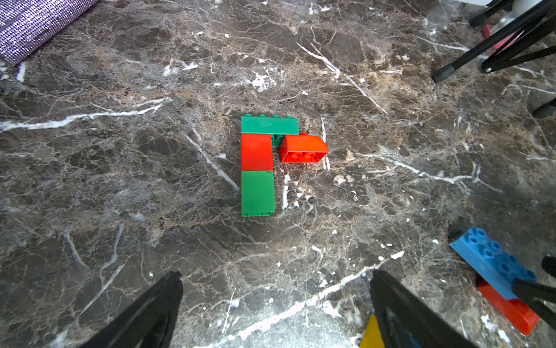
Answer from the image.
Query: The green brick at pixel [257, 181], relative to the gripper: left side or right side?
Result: left
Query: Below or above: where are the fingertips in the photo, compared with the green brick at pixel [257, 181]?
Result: below
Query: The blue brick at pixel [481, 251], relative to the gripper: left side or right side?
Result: right
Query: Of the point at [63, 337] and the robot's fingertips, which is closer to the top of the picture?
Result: the robot's fingertips
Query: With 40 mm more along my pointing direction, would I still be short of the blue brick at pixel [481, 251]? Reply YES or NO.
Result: YES
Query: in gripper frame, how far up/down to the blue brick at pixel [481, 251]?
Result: 88 mm down
